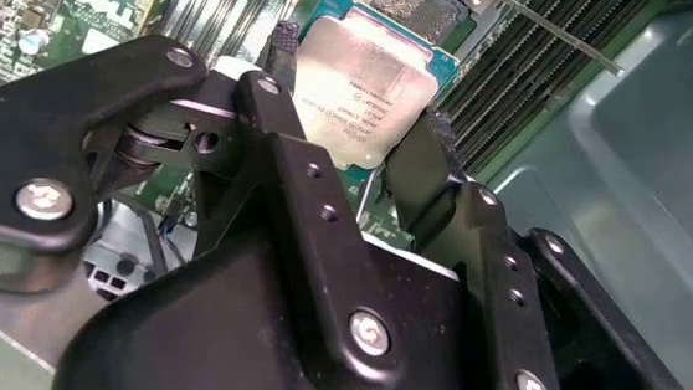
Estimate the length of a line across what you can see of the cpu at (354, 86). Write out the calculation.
True span: about 4.2 cm
Opposite edges: (297, 51), (414, 122)
Span in the image = sqrt((414 - 297)^2 + (122 - 51)^2) = 137 px
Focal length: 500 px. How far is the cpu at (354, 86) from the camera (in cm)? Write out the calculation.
Distance = focal length * true span / span in the image = 500 * 4.2 / 137 = 15.3 cm
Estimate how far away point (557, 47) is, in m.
0.199
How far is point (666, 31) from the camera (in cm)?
19.5
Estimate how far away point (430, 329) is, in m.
0.077
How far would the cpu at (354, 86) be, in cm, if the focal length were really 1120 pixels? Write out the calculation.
Distance = focal length * true span / span in the image = 1120 * 4.2 / 137 = 34.3 cm
